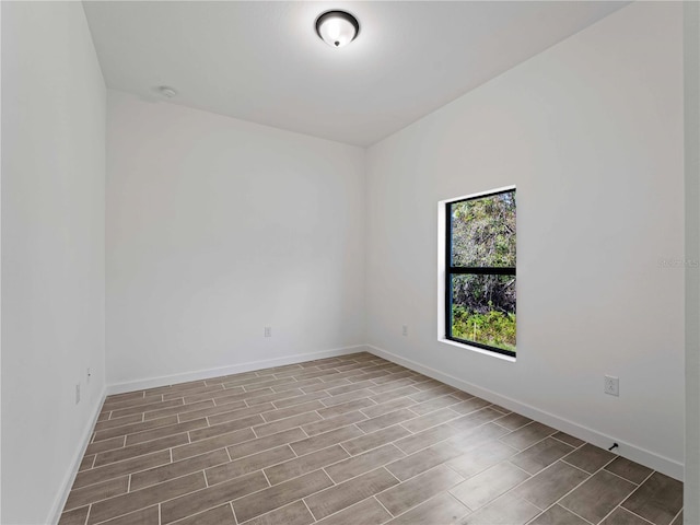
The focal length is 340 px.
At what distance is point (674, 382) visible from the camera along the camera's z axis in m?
1.90

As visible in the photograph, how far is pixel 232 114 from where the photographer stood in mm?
3594

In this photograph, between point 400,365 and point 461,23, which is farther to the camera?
point 400,365

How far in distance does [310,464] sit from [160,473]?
2.74ft

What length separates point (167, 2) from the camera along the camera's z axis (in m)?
2.09

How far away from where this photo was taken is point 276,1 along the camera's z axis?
2.08 meters

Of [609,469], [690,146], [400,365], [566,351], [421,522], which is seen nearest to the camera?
[690,146]

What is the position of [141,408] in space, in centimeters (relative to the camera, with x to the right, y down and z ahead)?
(-169, 119, 278)

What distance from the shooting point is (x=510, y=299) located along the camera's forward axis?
2.94 m

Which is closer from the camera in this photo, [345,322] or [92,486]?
[92,486]

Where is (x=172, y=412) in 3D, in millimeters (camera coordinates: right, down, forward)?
(-1403, 1187, 2703)

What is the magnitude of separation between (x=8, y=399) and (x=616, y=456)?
2.98m

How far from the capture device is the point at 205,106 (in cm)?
342

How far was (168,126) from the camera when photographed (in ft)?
11.0

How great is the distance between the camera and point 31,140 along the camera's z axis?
4.32 ft

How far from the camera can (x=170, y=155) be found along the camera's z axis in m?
3.34

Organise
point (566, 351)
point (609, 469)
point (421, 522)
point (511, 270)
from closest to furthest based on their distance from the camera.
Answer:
point (421, 522), point (609, 469), point (566, 351), point (511, 270)

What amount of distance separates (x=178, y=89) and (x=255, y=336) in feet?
8.27

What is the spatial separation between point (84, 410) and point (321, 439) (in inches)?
60.5

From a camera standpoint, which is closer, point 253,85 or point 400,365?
point 253,85

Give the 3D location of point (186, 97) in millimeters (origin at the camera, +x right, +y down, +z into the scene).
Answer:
(-1544, -1554, 3234)

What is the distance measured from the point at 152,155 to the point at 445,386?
356 cm

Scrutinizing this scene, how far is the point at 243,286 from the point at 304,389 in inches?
51.2
